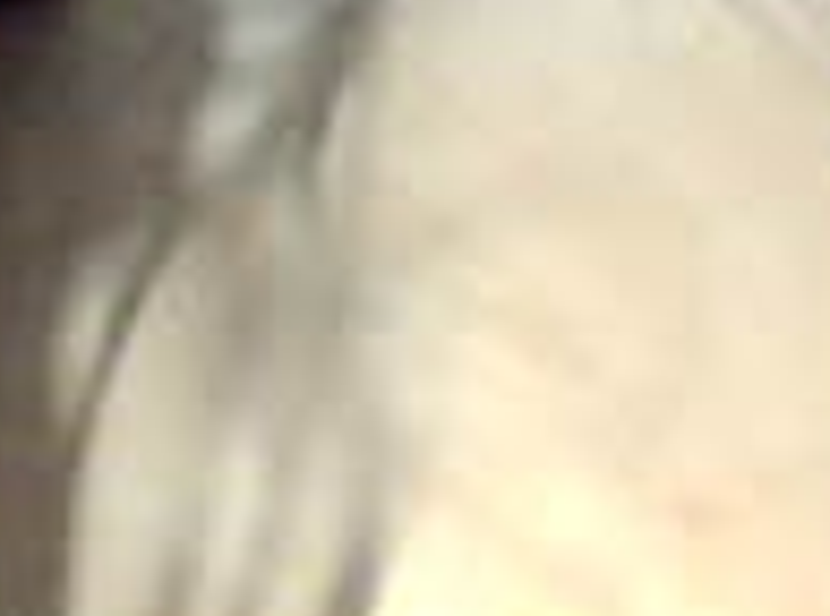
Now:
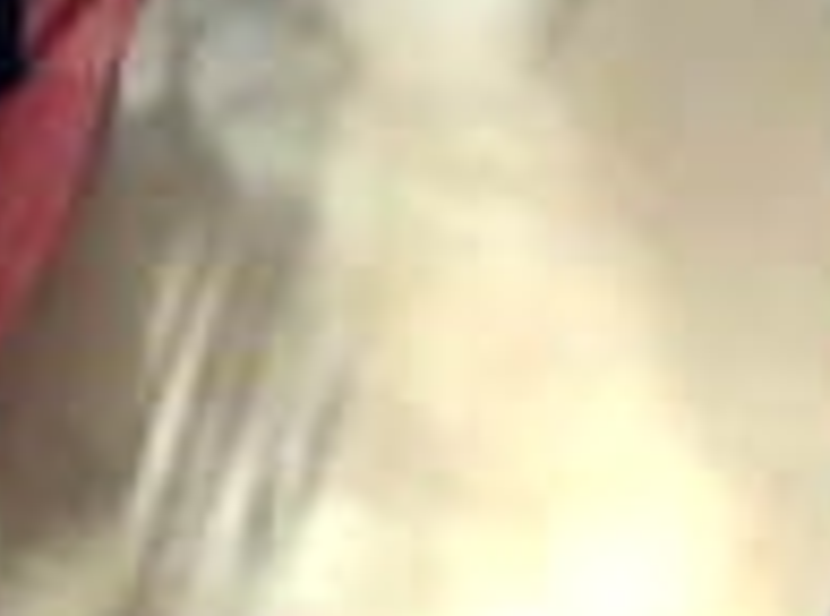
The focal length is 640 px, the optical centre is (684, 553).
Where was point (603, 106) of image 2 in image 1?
out of view
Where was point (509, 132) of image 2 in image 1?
out of view
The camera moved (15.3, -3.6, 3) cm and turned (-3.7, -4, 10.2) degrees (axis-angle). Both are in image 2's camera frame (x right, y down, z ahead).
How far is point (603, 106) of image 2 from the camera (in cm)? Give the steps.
Same point in image 1: out of view, so can't triangulate
Depth by eye ≈ 13.5 cm
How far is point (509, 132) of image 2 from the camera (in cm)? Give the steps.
Same point in image 1: out of view, so can't triangulate
Depth by eye ≈ 12.5 cm
